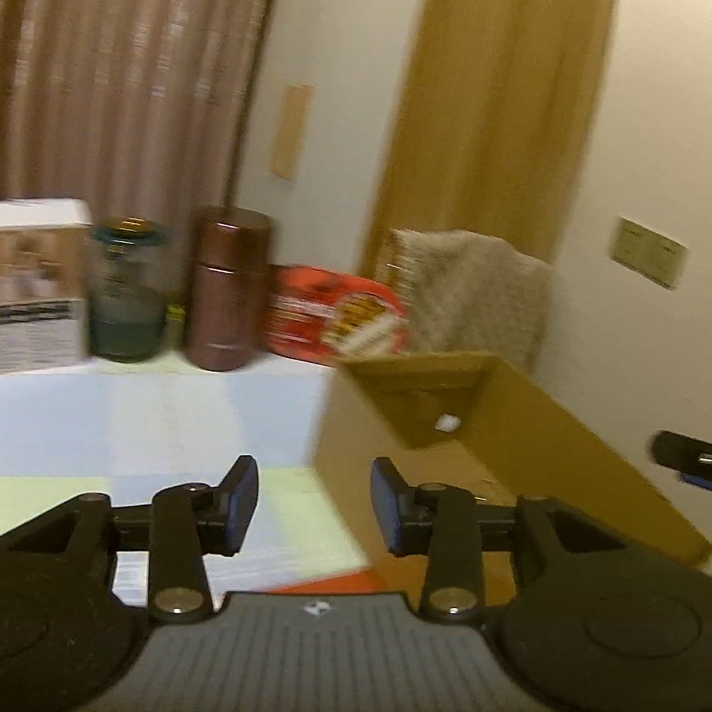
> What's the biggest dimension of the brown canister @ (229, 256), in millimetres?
207 millimetres
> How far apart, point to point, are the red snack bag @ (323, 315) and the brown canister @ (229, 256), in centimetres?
16.8 centimetres
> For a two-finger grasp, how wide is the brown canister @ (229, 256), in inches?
4.0 inches
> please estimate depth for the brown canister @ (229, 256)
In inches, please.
21.2 inches
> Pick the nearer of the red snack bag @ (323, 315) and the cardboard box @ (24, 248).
The cardboard box
